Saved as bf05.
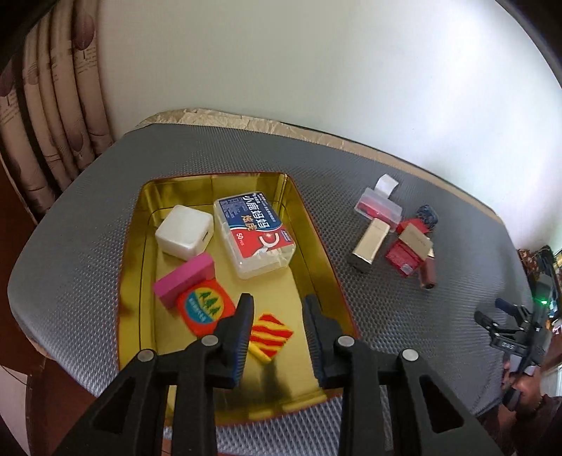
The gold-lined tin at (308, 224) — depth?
I'd say 20.7 cm.
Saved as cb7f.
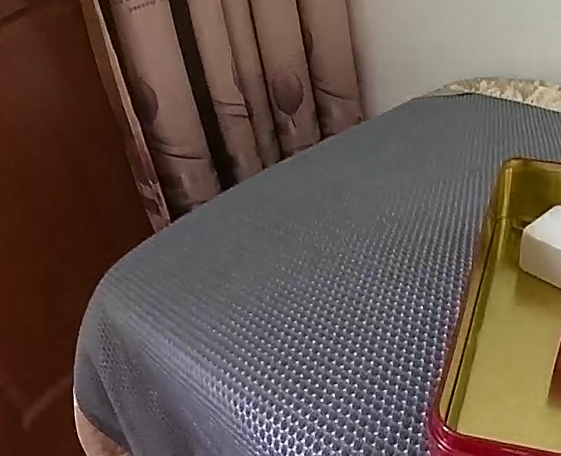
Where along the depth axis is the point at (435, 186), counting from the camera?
Around 40.6 cm.
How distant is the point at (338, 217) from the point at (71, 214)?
Close to 57.8 cm.
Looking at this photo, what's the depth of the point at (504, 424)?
Depth: 19.8 cm.
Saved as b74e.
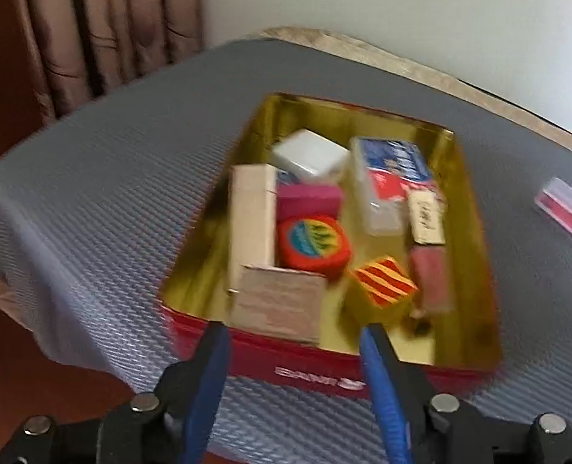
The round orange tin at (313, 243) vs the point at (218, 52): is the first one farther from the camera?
no
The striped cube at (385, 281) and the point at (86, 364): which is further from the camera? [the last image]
The point at (86, 364) is the more distant one.
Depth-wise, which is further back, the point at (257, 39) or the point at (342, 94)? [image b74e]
I think the point at (257, 39).
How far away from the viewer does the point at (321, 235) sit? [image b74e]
Its depth is about 24.3 cm.
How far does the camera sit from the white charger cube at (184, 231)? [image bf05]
That's 19.4 cm.
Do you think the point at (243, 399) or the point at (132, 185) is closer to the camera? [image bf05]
The nearer one is the point at (243, 399).
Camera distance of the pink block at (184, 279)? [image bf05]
Approximately 16.5 cm.
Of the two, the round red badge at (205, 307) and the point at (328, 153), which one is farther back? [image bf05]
The point at (328, 153) is farther.
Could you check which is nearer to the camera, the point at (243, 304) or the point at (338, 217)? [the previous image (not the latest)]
Closer: the point at (243, 304)
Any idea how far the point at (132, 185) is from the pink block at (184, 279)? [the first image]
Around 21.2 cm.
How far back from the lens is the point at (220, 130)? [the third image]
Somewhere near 36.5 cm.
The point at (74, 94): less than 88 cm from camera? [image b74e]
yes
